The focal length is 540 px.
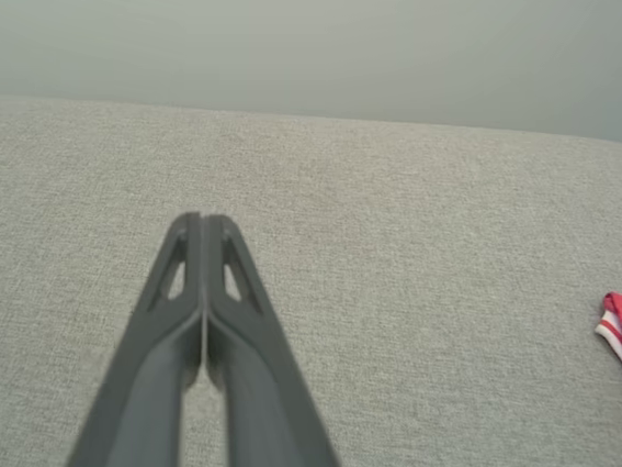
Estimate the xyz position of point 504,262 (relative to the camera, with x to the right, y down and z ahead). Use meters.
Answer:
(0.111, 0.015, 0.354)

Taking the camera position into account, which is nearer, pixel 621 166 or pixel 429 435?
pixel 429 435

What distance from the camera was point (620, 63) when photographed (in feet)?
2.19

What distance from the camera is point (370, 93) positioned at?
0.69 meters

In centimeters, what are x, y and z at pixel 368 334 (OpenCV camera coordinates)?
(2.7, 5.0, 29.3)

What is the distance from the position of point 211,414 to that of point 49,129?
0.28 m

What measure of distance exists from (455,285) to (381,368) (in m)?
0.08

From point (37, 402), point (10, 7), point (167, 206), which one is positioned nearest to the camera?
point (37, 402)

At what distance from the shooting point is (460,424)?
26.6 centimetres

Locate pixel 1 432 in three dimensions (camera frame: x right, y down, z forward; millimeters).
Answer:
(-132, 88, 218)

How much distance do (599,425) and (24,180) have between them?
34.7 centimetres

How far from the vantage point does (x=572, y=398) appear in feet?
0.95

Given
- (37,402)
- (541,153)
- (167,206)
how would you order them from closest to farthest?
(37,402) → (167,206) → (541,153)

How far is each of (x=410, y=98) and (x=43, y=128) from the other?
17.86 inches

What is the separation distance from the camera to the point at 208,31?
628 millimetres

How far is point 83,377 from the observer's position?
0.24 metres

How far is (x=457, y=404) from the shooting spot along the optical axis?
273 mm

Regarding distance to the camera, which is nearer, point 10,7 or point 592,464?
point 592,464

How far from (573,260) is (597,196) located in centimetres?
9.2

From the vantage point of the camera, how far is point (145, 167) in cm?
37.2

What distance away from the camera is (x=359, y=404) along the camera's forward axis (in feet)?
0.86

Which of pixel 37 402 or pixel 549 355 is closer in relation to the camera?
pixel 37 402

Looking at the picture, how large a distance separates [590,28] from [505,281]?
433 mm
